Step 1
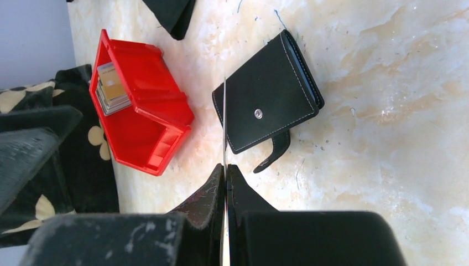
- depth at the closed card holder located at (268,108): 0.215 m
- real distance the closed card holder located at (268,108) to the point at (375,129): 0.086 m
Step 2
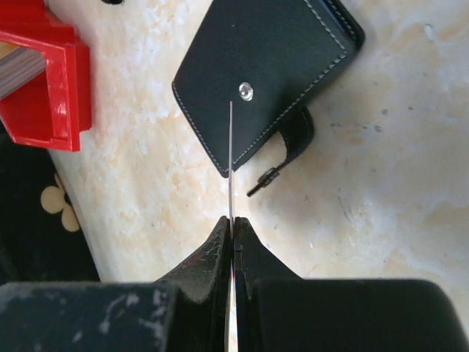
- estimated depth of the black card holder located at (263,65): 0.145 m
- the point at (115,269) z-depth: 0.480 m
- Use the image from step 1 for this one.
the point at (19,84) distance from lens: 0.660 m
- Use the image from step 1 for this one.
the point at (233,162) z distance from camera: 0.285 m
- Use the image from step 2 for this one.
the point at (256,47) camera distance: 0.146 m
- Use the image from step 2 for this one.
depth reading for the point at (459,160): 0.114 m
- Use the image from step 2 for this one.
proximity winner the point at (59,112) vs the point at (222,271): The point at (222,271)
